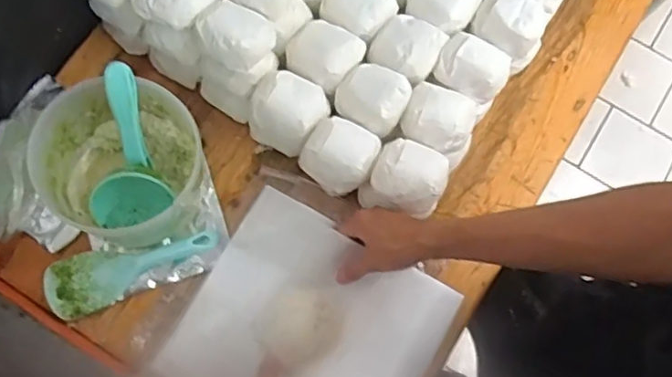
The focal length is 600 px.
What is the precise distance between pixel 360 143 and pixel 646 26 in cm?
120.8

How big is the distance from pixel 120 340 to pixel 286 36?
39.4 centimetres

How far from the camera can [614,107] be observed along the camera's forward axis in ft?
4.899

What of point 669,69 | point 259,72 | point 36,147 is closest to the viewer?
point 36,147

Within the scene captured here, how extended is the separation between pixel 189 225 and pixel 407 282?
267 mm

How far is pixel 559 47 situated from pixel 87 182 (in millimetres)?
614

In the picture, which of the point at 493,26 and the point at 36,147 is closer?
the point at 36,147

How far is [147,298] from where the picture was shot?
695mm

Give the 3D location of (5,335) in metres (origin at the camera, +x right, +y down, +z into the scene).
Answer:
(-0.344, 0.153, 0.625)

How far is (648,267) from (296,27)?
45.2cm

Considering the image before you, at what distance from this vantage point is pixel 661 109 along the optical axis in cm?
150.6

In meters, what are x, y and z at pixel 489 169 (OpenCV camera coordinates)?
(0.191, -0.024, 0.745)

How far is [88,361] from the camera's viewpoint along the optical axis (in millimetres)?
620

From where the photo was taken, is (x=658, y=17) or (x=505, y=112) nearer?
(x=505, y=112)

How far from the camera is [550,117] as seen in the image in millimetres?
763

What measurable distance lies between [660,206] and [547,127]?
1.052 feet

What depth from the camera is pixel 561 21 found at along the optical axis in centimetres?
78.8

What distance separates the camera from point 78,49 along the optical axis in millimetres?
742

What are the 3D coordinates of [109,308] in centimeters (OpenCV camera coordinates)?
(-26.1, 13.9, 69.0)

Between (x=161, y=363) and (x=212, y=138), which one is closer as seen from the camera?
(x=161, y=363)

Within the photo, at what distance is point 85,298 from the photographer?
677 millimetres

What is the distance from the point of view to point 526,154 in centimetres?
74.5

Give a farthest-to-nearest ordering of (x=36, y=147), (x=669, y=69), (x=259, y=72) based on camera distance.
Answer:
(x=669, y=69) > (x=259, y=72) > (x=36, y=147)
